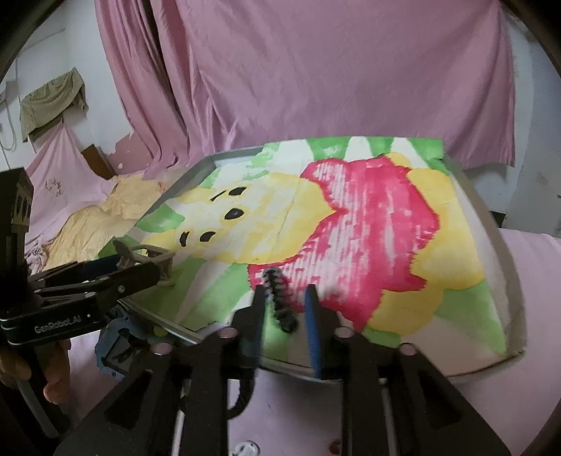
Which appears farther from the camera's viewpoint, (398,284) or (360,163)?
(360,163)

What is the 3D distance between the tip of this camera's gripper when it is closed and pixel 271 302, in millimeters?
15

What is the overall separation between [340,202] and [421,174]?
4.02 inches

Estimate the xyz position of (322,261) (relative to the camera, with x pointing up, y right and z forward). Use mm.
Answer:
(-19, 30, 159)

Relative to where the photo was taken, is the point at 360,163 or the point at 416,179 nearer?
the point at 416,179

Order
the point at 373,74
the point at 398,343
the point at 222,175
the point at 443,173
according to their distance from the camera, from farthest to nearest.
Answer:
the point at 373,74
the point at 222,175
the point at 443,173
the point at 398,343

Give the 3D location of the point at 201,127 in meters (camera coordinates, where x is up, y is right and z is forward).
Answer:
(0.448, -0.330, 0.765)

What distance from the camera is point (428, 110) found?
1.842 ft

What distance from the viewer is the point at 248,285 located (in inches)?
6.23

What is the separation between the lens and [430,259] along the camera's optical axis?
136mm

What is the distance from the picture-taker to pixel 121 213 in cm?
110.5

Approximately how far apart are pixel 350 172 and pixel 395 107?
2.143ft

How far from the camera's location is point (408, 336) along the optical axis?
0.102 m

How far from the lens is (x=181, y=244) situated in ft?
0.696

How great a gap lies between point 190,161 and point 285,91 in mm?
563

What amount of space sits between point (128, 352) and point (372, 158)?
0.303 m

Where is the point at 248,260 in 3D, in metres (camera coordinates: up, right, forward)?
(-0.019, -0.027, 0.177)

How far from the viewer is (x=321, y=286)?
14.4cm

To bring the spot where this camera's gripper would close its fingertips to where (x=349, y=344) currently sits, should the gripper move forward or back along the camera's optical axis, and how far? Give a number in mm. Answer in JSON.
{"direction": "back", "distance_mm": 61}

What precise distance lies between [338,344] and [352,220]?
13.4cm

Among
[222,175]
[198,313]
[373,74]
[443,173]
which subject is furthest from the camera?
[373,74]

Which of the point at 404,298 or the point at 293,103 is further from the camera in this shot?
the point at 293,103

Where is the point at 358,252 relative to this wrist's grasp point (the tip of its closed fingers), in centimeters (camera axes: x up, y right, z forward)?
(2.4, 5.8, 2.9)

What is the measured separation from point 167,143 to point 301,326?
5.142 ft

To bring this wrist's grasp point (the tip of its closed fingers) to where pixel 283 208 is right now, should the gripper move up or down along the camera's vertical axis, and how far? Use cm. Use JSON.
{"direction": "up", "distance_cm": 6.5}

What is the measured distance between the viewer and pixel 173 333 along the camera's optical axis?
0.355 ft

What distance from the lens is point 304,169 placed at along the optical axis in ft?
0.827
